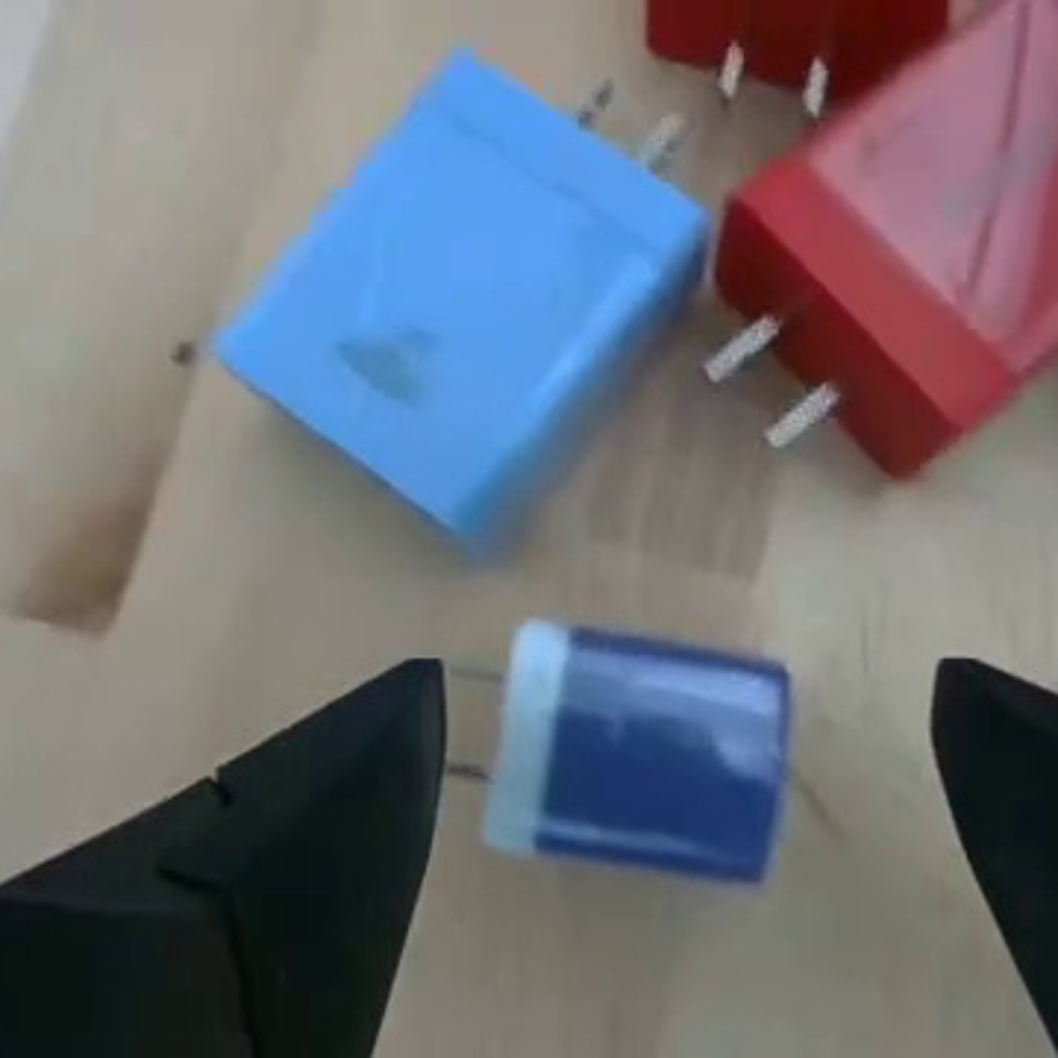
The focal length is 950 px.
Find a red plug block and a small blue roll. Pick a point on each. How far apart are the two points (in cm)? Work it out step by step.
Red plug block: at (985, 218), depth ~ 12.1 cm
Small blue roll: at (642, 747), depth ~ 10.9 cm
Difference across the image ~ 7.9 cm
Depth difference = 12.1 - 10.9 = 1.2 cm
Straight-line distance = sqrt(difference across the image**2 + depth difference**2) = sqrt(7.9**2 + 1.2**2) = 8.0 cm
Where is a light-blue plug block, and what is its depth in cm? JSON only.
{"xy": [459, 298], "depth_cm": 12.1}
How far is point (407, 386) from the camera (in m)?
0.119
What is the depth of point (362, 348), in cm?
12.0
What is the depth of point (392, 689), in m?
0.094
